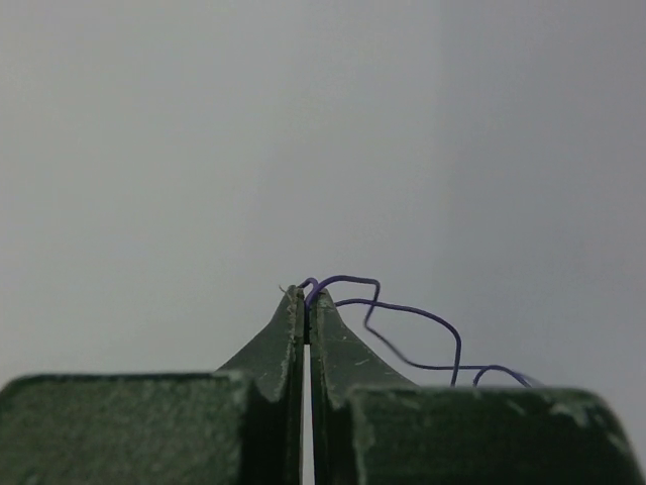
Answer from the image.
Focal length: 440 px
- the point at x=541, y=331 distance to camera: 498 mm.
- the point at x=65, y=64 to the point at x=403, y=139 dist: 323 mm.
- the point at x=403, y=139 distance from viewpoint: 450 mm.
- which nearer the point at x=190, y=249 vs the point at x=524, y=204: The point at x=190, y=249.
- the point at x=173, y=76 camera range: 396 mm.
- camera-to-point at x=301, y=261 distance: 438 mm.
